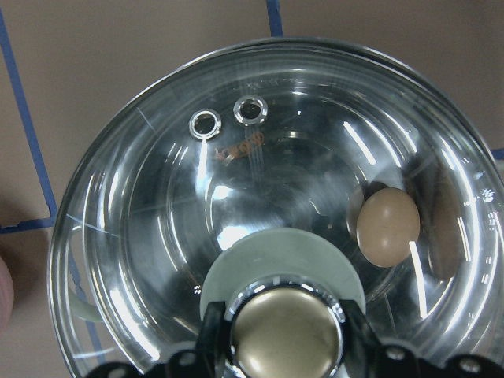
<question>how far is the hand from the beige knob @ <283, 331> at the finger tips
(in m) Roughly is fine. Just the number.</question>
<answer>0.03</answer>
